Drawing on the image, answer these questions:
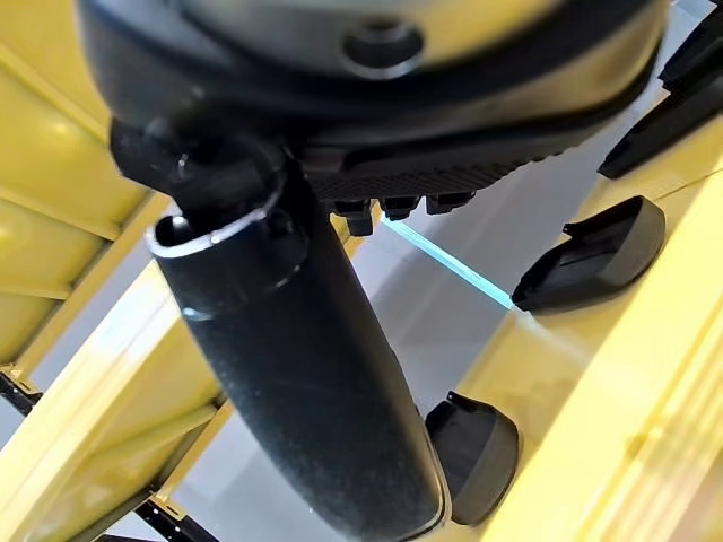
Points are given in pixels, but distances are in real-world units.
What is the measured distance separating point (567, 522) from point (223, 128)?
1.122 ft

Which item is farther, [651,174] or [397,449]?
[651,174]

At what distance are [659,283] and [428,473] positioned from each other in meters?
0.38

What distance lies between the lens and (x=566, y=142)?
0.06 m

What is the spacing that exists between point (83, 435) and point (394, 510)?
1.006 ft

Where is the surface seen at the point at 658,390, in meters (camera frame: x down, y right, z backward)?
(0.085, 0.232, -0.260)

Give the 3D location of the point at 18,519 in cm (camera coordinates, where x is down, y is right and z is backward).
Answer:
(19.1, -27.1, -26.2)

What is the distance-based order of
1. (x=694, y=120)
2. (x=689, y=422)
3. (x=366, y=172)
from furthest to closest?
(x=694, y=120) > (x=689, y=422) > (x=366, y=172)

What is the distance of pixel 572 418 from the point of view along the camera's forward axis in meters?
0.32

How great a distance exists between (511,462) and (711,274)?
0.25m

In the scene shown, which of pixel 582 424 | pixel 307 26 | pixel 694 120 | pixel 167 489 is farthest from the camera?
pixel 167 489

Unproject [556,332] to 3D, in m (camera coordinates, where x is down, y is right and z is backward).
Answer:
(0.068, 0.261, -0.447)

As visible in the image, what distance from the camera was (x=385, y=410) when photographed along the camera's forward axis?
0.214ft

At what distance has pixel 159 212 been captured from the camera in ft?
2.11

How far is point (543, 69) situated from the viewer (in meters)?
0.05

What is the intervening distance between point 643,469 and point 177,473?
0.71 meters

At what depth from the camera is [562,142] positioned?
0.06 metres

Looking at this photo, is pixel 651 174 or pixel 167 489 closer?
pixel 651 174

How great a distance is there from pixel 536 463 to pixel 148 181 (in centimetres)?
39.2

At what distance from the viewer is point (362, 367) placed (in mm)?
61

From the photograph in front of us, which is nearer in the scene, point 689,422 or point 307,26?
point 307,26

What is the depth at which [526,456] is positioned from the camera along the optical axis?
0.34 m

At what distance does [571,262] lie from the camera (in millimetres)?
514
